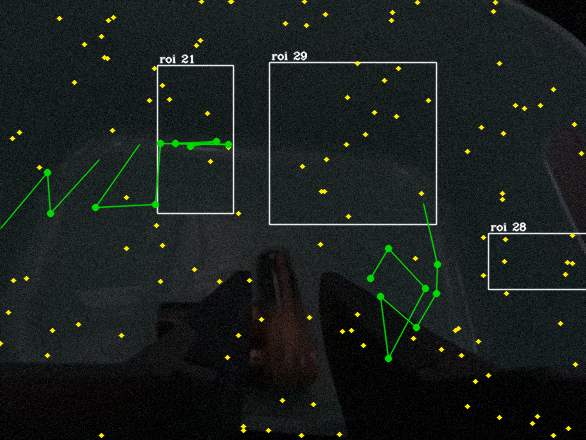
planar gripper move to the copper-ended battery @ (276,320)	left: 0.002 m, then down: 0.015 m
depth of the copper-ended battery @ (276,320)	0.124 m
